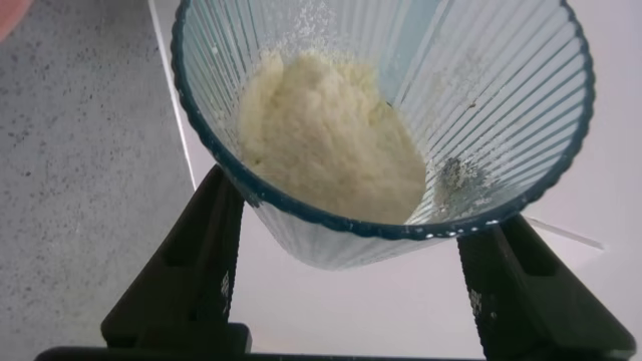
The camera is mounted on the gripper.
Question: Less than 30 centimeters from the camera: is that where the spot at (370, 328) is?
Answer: nope

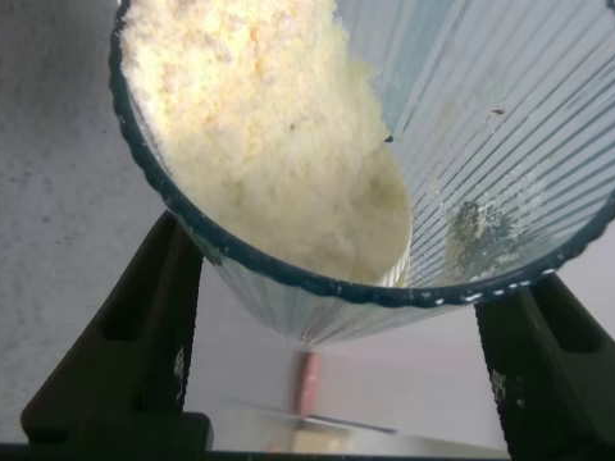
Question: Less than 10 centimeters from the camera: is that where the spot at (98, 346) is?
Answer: yep

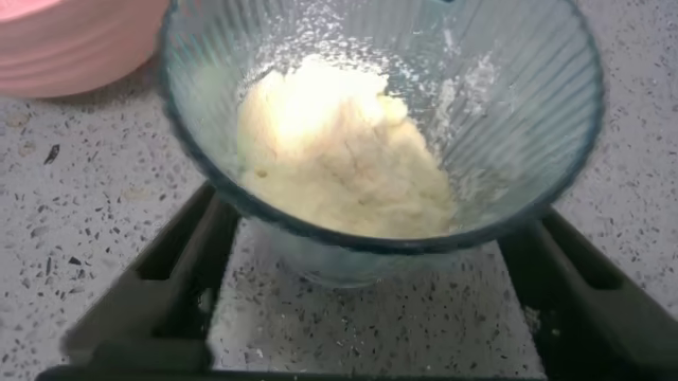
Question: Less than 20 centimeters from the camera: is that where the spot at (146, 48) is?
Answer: yep

